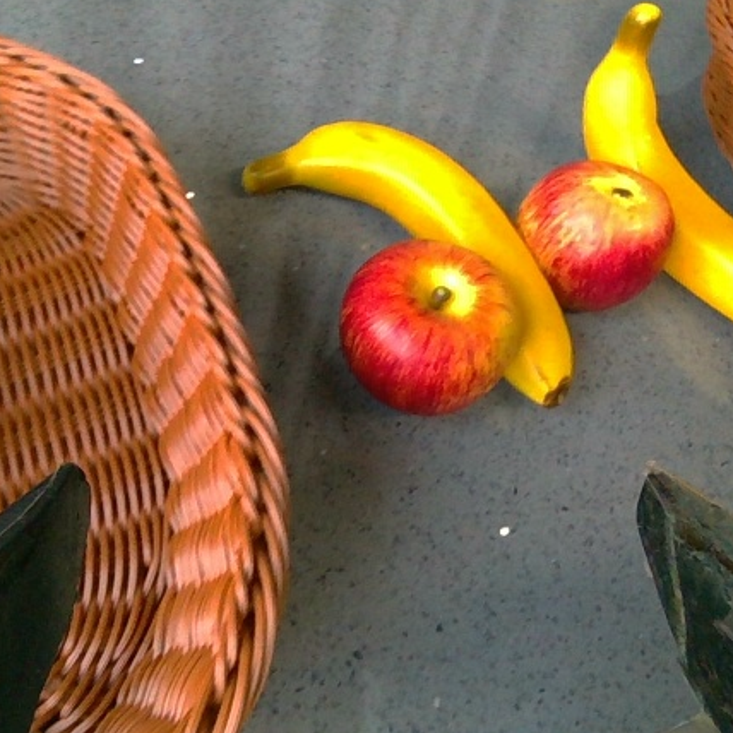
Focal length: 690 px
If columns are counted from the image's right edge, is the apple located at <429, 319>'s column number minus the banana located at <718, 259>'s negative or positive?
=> Positive.
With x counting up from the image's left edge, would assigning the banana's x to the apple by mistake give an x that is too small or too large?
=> Too large.
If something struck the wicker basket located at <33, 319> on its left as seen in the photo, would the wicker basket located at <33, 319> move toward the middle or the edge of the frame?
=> The middle.
